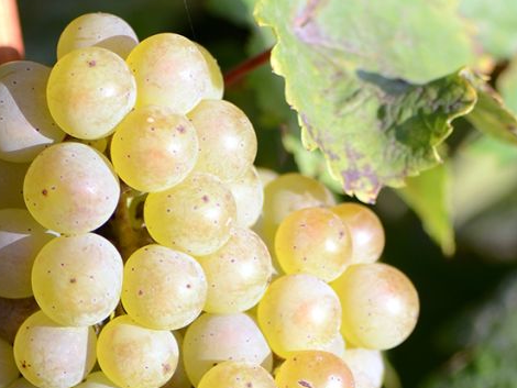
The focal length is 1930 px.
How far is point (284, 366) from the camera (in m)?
0.315
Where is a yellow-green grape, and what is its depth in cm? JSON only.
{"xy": [14, 111], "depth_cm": 30.3}
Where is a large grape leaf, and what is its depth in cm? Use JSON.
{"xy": [353, 17], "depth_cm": 35.0}
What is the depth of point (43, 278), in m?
0.298
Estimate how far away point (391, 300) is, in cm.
32.7
